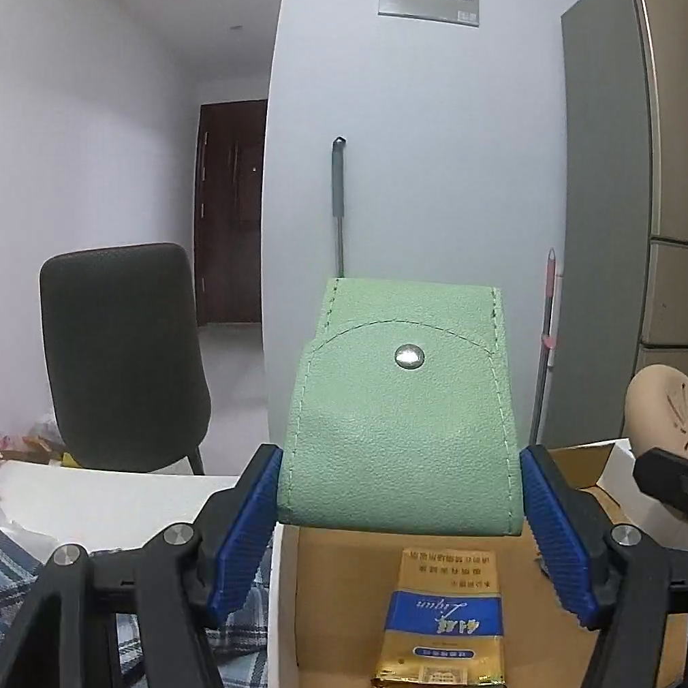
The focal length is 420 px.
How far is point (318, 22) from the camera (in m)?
1.021
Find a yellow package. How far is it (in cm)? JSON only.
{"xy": [442, 648], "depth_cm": 14.8}
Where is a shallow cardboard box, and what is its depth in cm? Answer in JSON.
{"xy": [332, 580], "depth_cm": 20.4}
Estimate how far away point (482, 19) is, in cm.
106.7
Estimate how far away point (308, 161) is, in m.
1.144
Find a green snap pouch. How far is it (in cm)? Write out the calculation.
Position in the image: (400, 436)
Endpoints: (292, 400), (512, 414)
Apparent size = √((512 − 292)² + (414 − 400)²) = 220 px
Real size ≈ 6.7 cm
Distance = focal length × real size ÷ apparent size = 420 × 6.7 ÷ 220 = 12.8 cm
